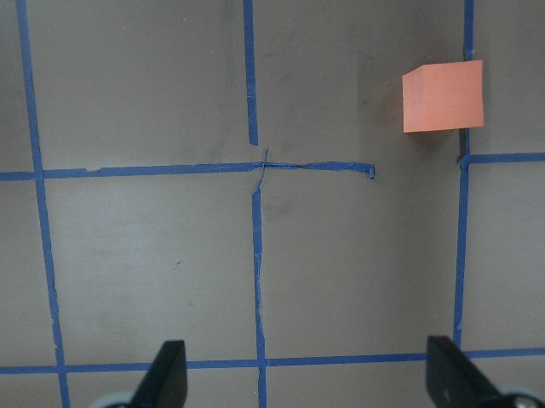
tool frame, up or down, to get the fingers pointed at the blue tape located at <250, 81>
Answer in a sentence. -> For pointing at the blue tape located at <250, 81>, the required vertical shift in the gripper's frame is up.
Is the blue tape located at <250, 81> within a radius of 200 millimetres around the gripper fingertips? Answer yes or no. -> no
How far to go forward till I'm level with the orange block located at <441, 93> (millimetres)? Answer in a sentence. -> The forward distance from the fingertips along the approach axis to the orange block located at <441, 93> is 234 millimetres.
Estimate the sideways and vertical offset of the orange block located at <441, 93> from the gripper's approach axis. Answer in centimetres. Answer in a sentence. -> The alignment correction needed for the orange block located at <441, 93> in the gripper frame is 15 centimetres right and 14 centimetres up.
